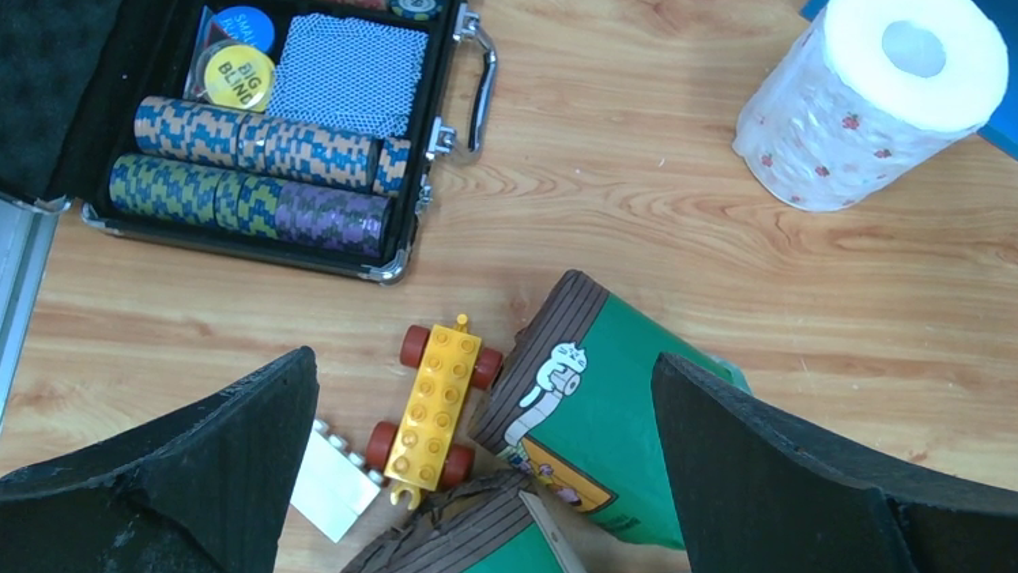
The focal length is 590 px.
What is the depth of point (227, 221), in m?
0.367
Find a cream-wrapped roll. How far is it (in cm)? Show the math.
Pixel: (885, 85)
Edge pixels: (799, 39), (940, 150)
Size in the image = sqrt((940 - 799)**2 + (150 - 39)**2) = 179 px
Physical size ~ 10.4 cm
Depth = focal length * physical size / size in the image = 590 * 10.4 / 179 = 34.3 cm
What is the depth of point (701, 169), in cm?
43.9
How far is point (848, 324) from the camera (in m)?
0.413
